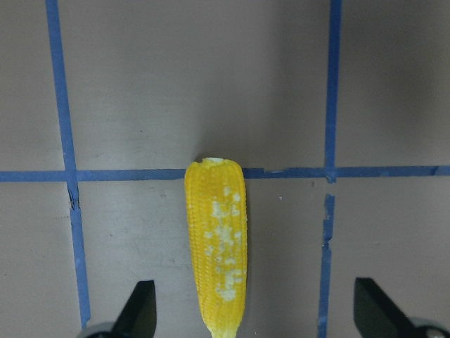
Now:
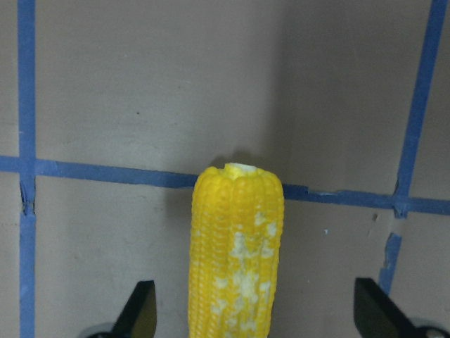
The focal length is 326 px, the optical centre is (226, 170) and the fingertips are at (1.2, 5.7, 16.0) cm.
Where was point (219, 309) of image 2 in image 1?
[210, 252]
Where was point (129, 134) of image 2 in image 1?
[137, 146]
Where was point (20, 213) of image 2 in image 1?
[70, 208]
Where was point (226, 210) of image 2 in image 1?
[205, 188]
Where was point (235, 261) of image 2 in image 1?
[215, 220]
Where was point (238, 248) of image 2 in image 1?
[216, 211]
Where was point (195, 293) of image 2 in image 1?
[193, 245]
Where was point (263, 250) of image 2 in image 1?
[232, 211]
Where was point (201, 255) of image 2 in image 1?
[194, 219]
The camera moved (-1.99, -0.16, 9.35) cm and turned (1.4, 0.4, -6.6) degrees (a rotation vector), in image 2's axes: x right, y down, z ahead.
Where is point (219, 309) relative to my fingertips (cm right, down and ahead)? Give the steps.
In image 1: (210, 252)
Lens distortion: small
Without the rotation = (210, 252) rotated by (-1.4, -0.4, 6.6) degrees = (198, 258)
Shift in y = 258 − 309 = -51 px
Pixels from centre = 258 − 170 = 88 px
Depth = (focal length × move down − pixels from centre × move ahead) / shift = (326 × (-0.16) − 88 × 9.35) / (-51) = (-52.16 − 822.8) / (-51) = -874.96 / (-51) = 17.2 cm
Right of the camera = (x − centre x) × depth / focal length = (219 − 226) × 17.2 / 326 = -0.4 cm
Down from the camera = (y − centre y) × depth / focal length = (309 − 170) × 17.2 / 326 = 7.3 cm
From the fingertips = (right, down, depth) − fingertips = (-0.4, 7.3, 17.2) − (1.2, 5.7, 16.0) = (-1.6, 1.6, 1.2) cm
Between the fingers? maybe
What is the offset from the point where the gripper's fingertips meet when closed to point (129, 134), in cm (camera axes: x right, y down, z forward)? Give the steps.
In image 1: (137, 146)
Lens distortion: small
Without the rotation = (137, 146) rotated by (-1.4, -0.4, 6.6) degrees = (138, 144)
Shift in y = 144 − 134 = 10 px
Pixels from centre = 144 − 170 = -26 px
Depth = (focal length × move down − pixels from centre × move ahead) / shift = (326 × (-0.16) − (-26) × 9.35) / 10 = (-52.16 − (-243.1)) / 10 = 190.94 / 10 = 19.1 cm
Right of the camera = (x − centre x) × depth / focal length = (129 − 226) × 19.1 / 326 = -5.7 cm
Down from the camera = (y − centre y) × depth / focal length = (134 − 170) × 19.1 / 326 = -2.1 cm
From the fingertips = (right, down, depth) − fingertips = (-5.7, -2.1, 19.1) − (1.2, 5.7, 16.0) = (-6.9, -7.8, 3.1) cm
Between the fingers? no
